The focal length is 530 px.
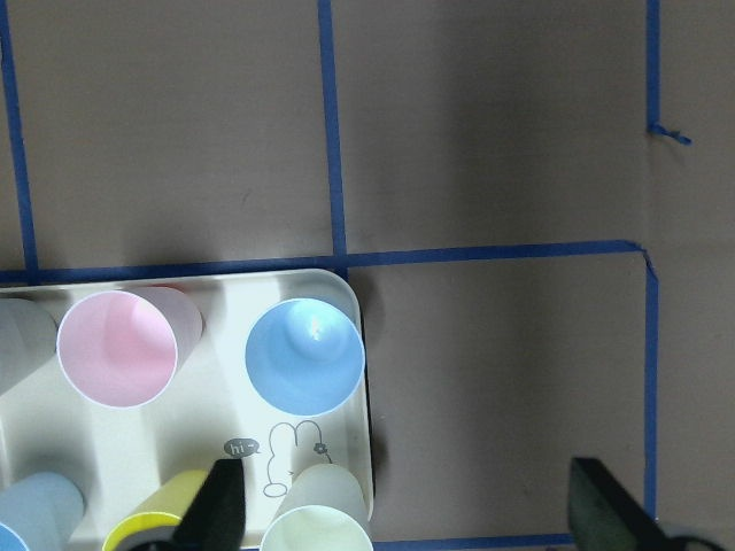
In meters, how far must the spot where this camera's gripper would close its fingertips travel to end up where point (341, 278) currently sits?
0.25

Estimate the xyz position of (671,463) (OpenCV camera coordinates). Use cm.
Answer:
(24.3, 15.0, 42.9)

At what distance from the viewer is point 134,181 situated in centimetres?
40.2

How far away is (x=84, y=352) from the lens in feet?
1.15

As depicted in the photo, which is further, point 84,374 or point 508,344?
point 508,344

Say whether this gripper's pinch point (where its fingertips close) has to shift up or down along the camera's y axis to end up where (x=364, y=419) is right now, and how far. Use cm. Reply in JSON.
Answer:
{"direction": "down", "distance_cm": 5.5}

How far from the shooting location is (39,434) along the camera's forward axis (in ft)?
1.39

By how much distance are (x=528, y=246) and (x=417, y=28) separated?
0.18 metres

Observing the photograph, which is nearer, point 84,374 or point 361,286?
point 84,374

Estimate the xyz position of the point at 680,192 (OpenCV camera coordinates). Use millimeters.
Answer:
(234, -65, 402)

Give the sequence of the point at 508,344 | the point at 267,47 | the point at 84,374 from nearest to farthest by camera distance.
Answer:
the point at 84,374
the point at 267,47
the point at 508,344

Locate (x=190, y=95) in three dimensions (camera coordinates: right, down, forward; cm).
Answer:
(-13.4, -13.5, 39.4)

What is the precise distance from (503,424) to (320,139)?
26.4 centimetres

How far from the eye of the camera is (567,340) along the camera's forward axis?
16.40 inches

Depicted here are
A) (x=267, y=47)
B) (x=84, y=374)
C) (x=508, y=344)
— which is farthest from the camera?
(x=508, y=344)

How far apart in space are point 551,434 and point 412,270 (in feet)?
0.57

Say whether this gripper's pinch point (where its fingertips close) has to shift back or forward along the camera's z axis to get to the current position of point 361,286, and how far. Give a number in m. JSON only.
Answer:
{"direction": "forward", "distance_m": 0.253}

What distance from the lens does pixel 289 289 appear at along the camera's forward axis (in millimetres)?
410

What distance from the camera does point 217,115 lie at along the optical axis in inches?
15.59

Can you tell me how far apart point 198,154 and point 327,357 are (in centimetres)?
18.3

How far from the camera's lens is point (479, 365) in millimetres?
420

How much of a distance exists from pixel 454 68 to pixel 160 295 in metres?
0.27

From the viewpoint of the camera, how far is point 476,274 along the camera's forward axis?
41.1 centimetres

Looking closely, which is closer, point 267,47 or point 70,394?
point 267,47

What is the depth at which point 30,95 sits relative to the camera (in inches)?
15.54

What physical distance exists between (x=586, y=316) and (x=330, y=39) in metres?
0.28

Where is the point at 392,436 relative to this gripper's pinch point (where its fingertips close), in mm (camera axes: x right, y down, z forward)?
(5, 71, 268)
